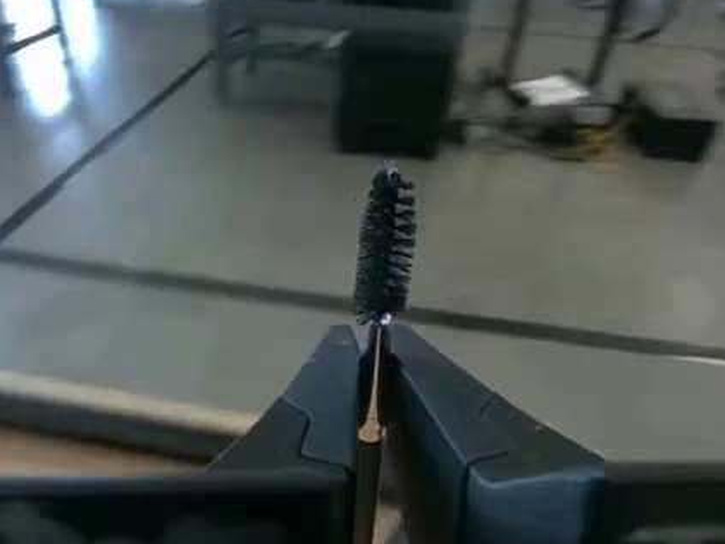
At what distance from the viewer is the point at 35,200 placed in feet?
6.67

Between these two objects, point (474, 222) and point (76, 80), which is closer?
point (474, 222)

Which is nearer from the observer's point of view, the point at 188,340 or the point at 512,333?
the point at 188,340

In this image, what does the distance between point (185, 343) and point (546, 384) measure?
3.248 feet

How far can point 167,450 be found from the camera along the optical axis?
31.4 centimetres

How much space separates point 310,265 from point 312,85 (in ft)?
5.39

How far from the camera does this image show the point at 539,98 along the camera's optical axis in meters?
2.88

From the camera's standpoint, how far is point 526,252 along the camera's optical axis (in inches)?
80.14

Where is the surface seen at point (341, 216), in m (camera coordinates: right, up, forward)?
(-0.079, 0.208, 2.072)

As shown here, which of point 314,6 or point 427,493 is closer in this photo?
point 427,493

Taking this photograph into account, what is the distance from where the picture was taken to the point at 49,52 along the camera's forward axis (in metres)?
3.25

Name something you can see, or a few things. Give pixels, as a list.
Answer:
- slim spoolie brush (384, 240)

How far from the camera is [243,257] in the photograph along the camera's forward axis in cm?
184.6

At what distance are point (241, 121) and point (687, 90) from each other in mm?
2537

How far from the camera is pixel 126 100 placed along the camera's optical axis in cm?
281.1

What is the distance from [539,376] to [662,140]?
5.942 feet

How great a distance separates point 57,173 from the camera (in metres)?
2.20

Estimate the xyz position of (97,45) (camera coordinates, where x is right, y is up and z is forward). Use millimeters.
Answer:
(-1712, 1462, 3460)
